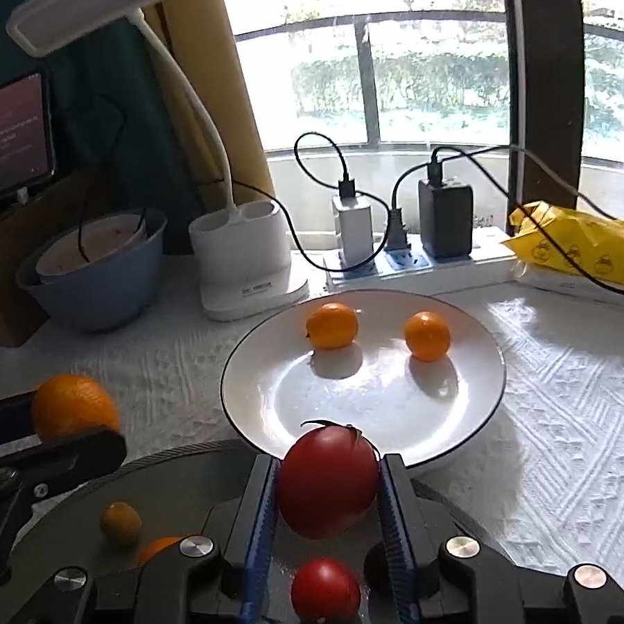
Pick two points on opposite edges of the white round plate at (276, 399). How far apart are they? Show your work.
True span ≈ 17.5 cm
Edges: (226, 365), (504, 387)
Apparent span = √((504 − 226)² + (387 − 365)²) = 279 px
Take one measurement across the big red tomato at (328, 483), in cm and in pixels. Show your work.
True span ≈ 2.6 cm
Edges: (297, 440), (355, 519)
Apparent span = √((355 − 297)² + (519 − 440)²) = 98 px
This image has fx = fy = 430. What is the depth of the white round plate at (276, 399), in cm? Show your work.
Distance from the camera = focal length × true span / apparent span = 430 × 17.5 / 279 = 27.0 cm
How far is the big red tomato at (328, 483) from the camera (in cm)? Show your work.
Distance from the camera = focal length × true span / apparent span = 430 × 2.6 / 98 = 11.4 cm
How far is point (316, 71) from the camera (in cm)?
45.1
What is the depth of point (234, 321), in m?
0.376
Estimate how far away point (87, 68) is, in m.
0.387
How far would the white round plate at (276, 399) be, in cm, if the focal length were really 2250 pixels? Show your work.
Distance from the camera = focal length × true span / apparent span = 2250 × 17.5 / 279 = 141.1 cm
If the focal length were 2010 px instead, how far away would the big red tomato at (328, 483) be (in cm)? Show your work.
Distance from the camera = focal length × true span / apparent span = 2010 × 2.6 / 98 = 53.3 cm
